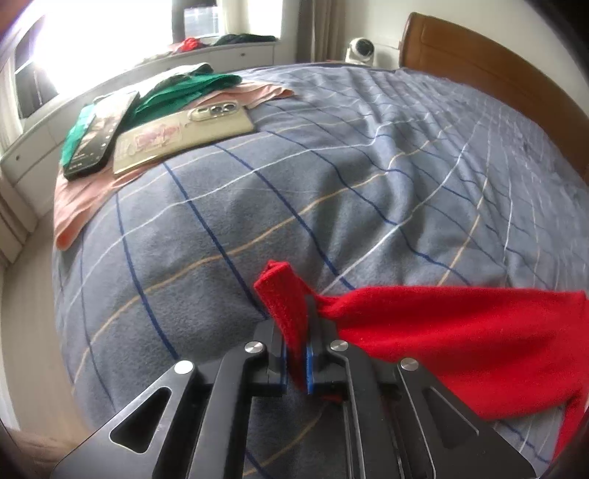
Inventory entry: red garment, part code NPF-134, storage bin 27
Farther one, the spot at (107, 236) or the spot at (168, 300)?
the spot at (107, 236)

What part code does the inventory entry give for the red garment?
NPF-134

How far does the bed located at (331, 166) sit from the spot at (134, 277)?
0.152 m

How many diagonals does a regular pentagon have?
A regular pentagon has five diagonals.

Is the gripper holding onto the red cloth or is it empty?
Holding the red cloth

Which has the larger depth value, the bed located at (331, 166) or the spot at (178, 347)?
the bed located at (331, 166)

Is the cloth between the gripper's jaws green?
No, it's red.

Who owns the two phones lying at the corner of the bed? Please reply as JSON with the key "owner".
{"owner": "can't tell from the photo"}

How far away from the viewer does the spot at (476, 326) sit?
0.086 m

